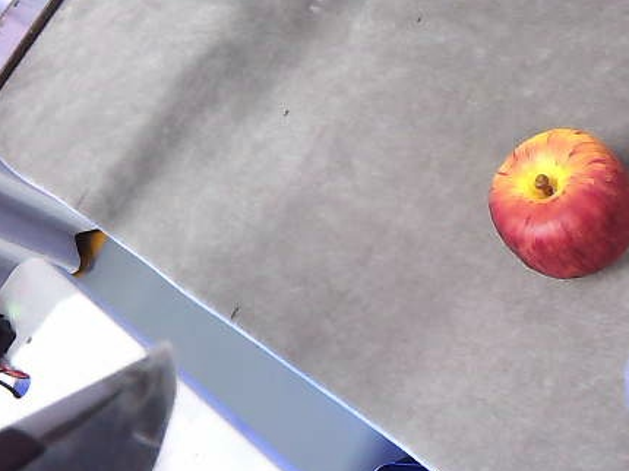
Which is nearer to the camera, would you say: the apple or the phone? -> the apple
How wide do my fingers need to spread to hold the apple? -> 7.5 centimeters
